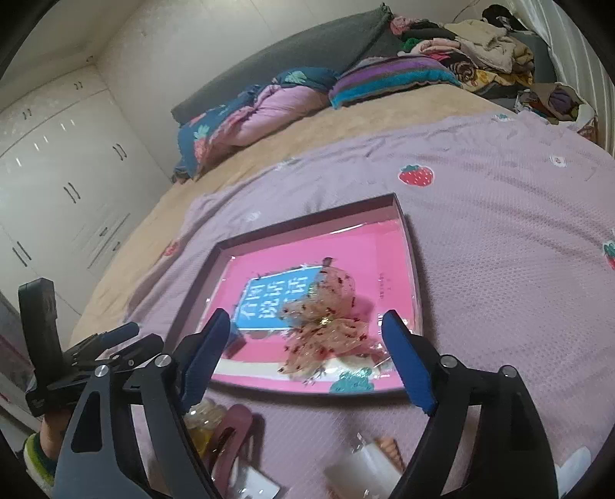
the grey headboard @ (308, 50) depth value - 132.8 cm
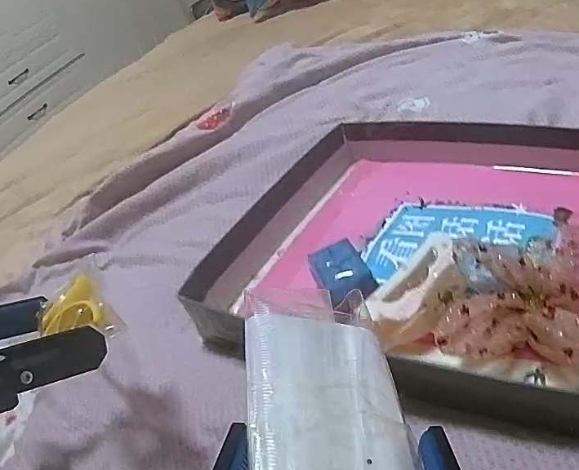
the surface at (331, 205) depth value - 40.4 cm
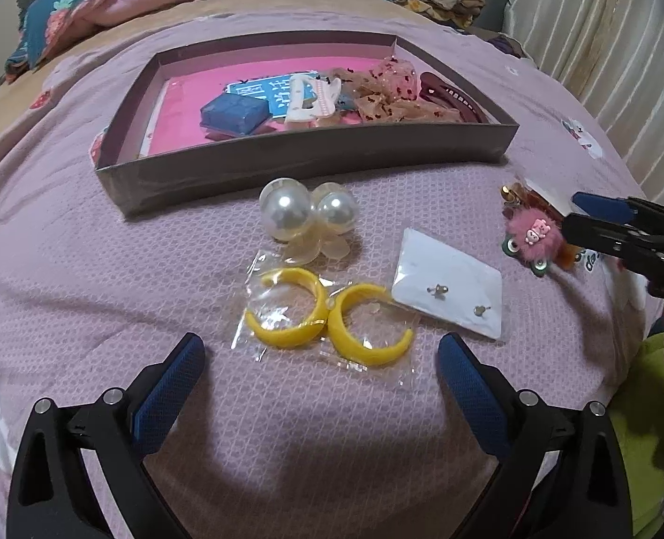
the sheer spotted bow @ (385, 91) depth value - 19.6 cm
